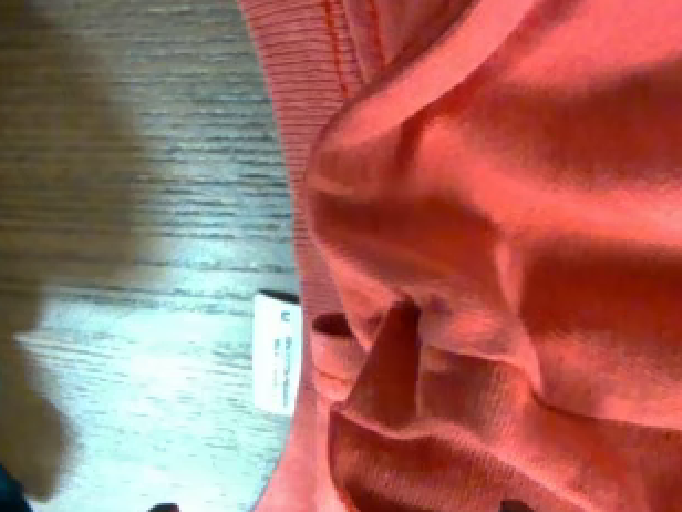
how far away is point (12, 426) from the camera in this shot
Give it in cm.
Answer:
That's 20.9cm.
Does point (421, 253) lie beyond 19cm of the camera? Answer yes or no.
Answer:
No.
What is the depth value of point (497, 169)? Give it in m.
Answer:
That's 0.112m.
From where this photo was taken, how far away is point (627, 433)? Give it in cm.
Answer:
Roughly 12.4cm from the viewpoint.
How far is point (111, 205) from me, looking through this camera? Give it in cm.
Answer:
15.2cm, roughly.
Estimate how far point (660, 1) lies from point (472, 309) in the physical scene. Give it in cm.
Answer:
I'd say 5.2cm.
